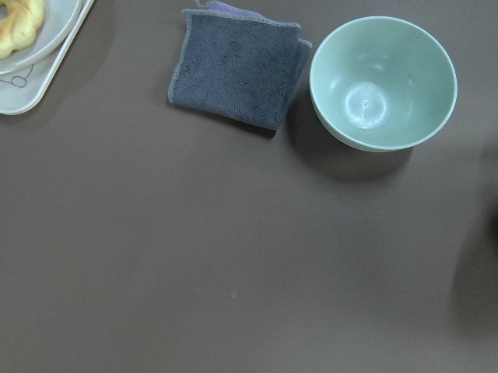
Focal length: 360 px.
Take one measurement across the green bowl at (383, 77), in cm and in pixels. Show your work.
Physical size: about 13.1 cm
Edge pixels: (310, 83), (456, 83)
Apparent size = 456 - 310 = 146 px
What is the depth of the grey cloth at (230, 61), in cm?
39.3
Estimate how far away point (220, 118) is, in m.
0.383
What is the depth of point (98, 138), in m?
0.380
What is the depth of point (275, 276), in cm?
34.7
